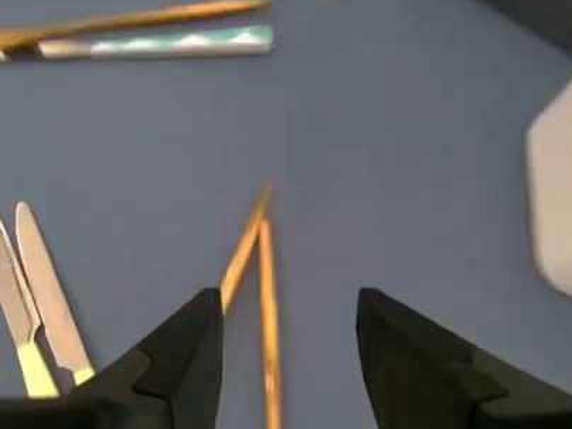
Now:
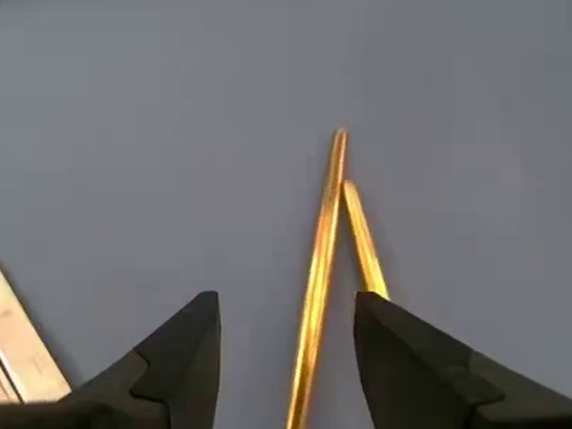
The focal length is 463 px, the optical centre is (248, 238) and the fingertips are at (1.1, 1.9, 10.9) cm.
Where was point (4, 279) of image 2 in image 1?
[45, 248]
